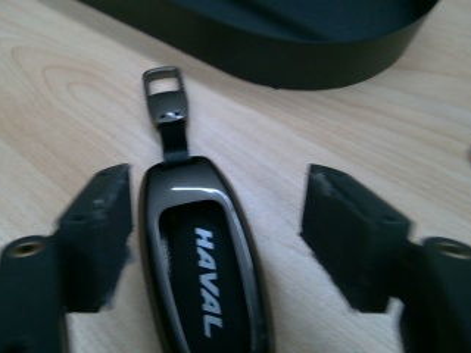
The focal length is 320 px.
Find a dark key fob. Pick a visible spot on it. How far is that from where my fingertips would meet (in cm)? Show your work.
Where the fingertips would meet: pixel (217, 195), depth ≈ 11.2 cm
Dark key fob: pixel (200, 261), depth ≈ 11.3 cm
Ahead = object depth - fingertip depth = 11.3 - 11.2 = 0.1 cm
Right of the fingertips ≈ -0.6 cm
Down from the fingertips ≈ 2.4 cm
Straight-line distance = √(ahead² + right² + down²) = √(0.1² + (-0.6)² + 2.4²) = 2.5 cm
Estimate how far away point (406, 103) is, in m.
0.163
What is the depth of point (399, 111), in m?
0.161
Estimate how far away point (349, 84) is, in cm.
16.9
